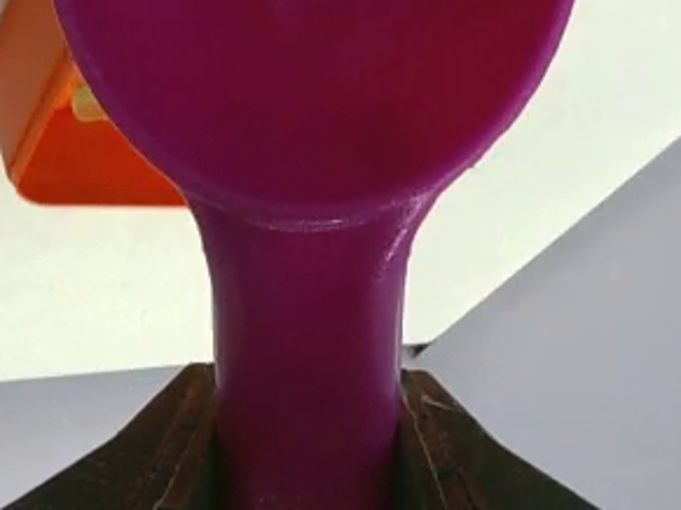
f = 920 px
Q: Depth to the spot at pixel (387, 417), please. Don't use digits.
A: eleven centimetres
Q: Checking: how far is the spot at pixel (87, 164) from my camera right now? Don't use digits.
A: thirty-nine centimetres
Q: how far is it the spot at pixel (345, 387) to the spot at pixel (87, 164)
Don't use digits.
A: thirty centimetres
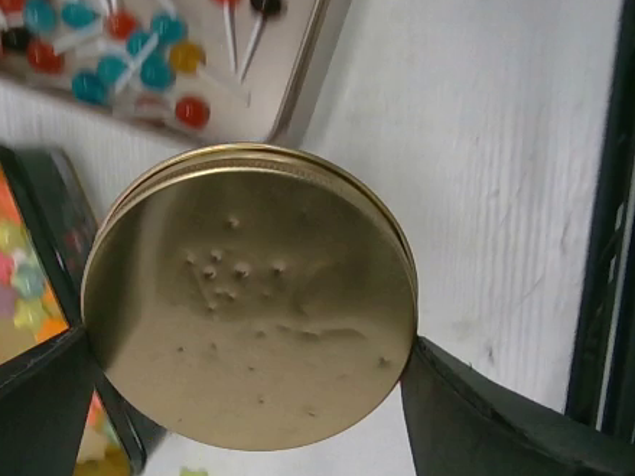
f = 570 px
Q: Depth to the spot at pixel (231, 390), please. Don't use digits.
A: fourteen centimetres
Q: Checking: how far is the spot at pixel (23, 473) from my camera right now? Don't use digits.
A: ten centimetres
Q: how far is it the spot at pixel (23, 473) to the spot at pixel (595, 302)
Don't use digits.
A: twenty-five centimetres
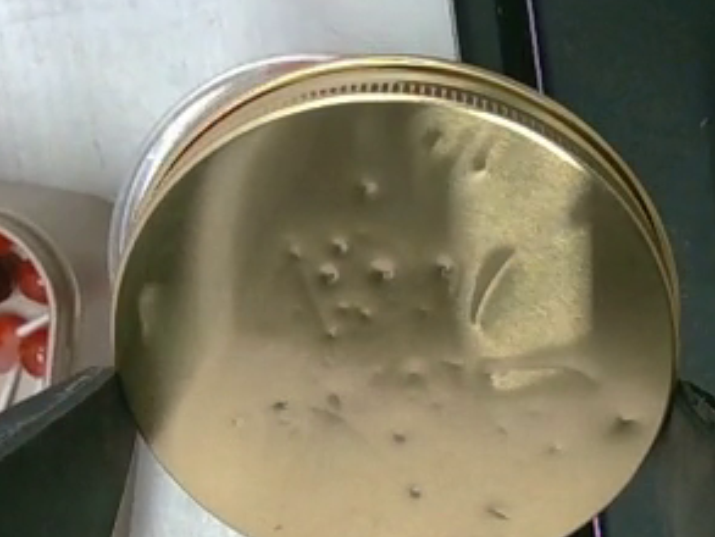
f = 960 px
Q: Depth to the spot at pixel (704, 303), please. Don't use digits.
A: twenty-four centimetres
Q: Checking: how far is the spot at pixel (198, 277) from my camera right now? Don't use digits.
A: thirteen centimetres
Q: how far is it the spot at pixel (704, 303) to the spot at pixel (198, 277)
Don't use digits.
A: sixteen centimetres
